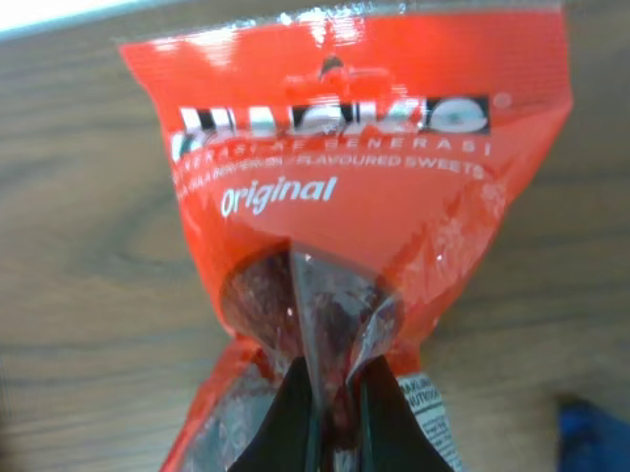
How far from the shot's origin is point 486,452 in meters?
0.140

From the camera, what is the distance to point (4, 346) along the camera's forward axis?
0.168 m

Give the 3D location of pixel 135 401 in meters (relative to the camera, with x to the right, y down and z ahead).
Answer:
(-0.065, 0.061, 0.158)

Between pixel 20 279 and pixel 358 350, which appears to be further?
pixel 20 279

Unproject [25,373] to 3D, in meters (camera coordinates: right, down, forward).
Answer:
(-0.110, 0.052, 0.165)

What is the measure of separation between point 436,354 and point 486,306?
2.5 cm

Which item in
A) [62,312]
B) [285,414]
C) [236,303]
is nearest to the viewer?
[285,414]

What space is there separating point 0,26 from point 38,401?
16.2 centimetres

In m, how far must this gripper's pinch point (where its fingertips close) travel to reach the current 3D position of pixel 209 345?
0.076

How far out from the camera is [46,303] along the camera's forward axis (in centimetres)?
16.9

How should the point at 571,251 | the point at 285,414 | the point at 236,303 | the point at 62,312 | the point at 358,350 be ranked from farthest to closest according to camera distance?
1. the point at 62,312
2. the point at 571,251
3. the point at 236,303
4. the point at 358,350
5. the point at 285,414

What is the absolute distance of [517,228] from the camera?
0.150 m

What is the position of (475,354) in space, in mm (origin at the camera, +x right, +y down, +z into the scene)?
(56, 41, 145)

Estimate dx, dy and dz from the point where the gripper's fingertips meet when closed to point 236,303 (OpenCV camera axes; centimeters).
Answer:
(-2.5, -1.6, 2.3)

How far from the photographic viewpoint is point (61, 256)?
171 mm

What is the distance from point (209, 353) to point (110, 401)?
0.041m

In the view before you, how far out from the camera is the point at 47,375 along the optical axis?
164 millimetres

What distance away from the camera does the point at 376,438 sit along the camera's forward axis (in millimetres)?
61

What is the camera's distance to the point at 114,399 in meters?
0.159

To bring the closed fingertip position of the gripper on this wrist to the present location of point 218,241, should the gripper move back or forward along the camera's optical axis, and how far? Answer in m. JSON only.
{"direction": "forward", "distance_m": 0.030}

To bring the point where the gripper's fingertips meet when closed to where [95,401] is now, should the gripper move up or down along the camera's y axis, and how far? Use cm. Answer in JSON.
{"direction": "down", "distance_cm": 2.7}

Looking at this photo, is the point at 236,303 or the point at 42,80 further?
the point at 42,80

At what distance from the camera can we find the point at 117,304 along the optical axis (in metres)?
0.165

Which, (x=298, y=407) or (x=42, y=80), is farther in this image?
(x=42, y=80)

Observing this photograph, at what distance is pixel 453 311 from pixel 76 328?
0.141 metres

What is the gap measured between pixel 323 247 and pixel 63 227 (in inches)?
4.80

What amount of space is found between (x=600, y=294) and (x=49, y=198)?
0.698ft
